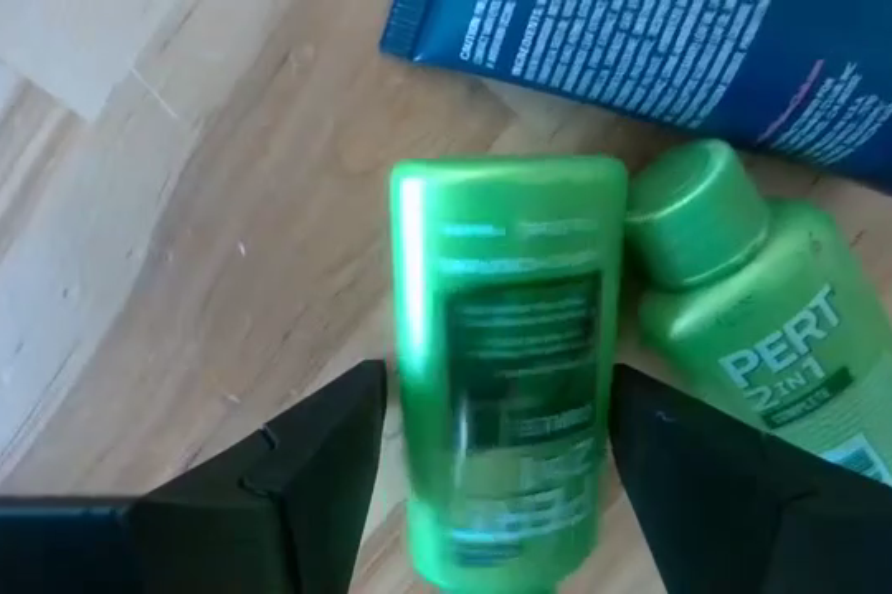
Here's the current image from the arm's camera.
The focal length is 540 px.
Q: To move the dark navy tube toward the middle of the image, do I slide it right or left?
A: left
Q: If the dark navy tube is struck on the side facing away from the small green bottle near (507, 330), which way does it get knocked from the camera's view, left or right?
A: left
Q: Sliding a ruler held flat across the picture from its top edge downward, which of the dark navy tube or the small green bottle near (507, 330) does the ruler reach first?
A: the dark navy tube
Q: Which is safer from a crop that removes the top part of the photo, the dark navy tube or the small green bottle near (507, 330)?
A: the small green bottle
